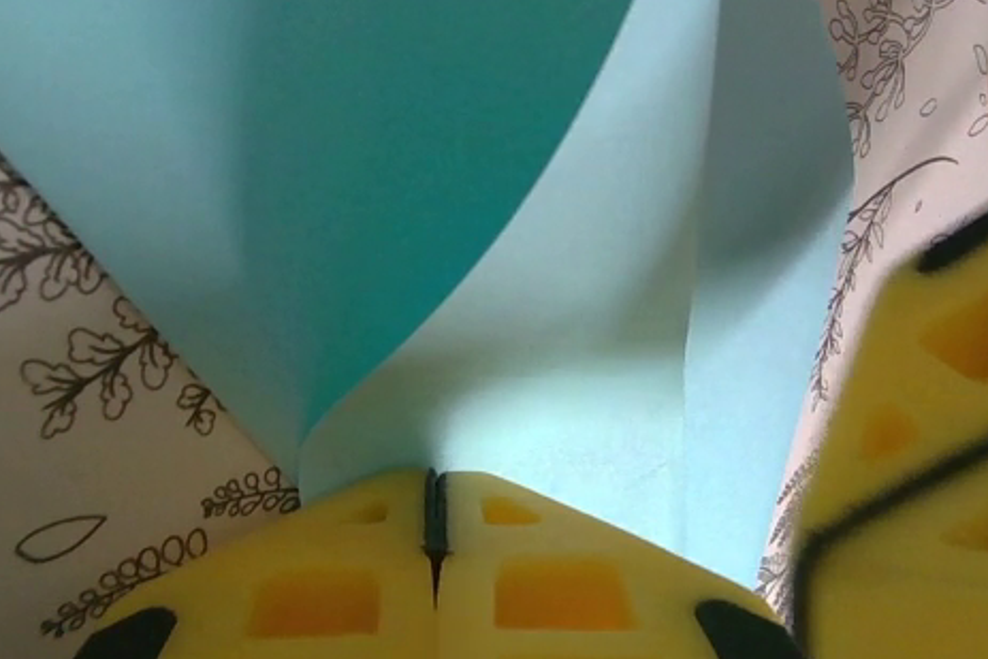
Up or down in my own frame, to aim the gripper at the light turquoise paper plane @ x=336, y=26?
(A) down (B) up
(B)
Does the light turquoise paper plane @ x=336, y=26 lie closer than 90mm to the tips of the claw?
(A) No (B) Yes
(B)
